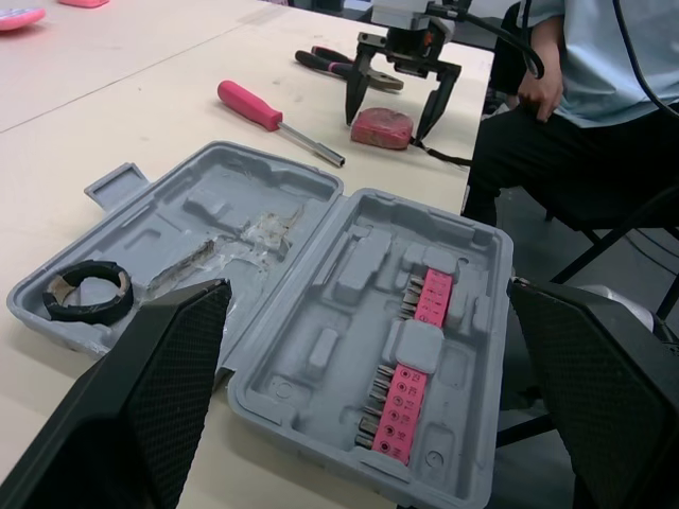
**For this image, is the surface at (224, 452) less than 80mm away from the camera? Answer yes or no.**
no

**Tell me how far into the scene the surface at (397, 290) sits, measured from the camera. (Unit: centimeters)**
25.7

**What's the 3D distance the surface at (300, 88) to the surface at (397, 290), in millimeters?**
348

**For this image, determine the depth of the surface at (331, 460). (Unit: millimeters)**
170

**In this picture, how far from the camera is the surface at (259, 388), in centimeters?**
19.9

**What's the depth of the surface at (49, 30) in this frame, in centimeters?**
55.6

